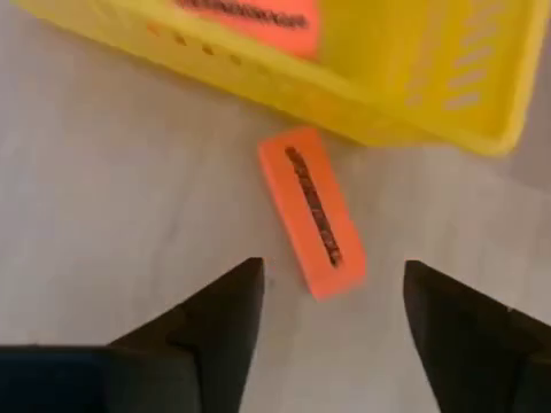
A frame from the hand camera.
Input: How far back is pixel (532,129) relative to pixel (319,140), as seen by the camera (meters)? Tell me briefly.
Output: 0.024 m farther.
Input: Is the separation between pixel (505,263) and the camera under 0.3 m? Answer yes or no.
Output: Yes
Input: 0.2 m — is pixel (2,102) closer than that to the camera? Answer yes or no.
Output: Yes
Input: What is the distance between the camera and pixel (281,278) (meters)? Answer in a sentence.
Output: It's about 0.135 m away.
Input: Quick one: depth of pixel (489,45) (meters)? Tell me briefly.
Output: Depth: 0.102 m.
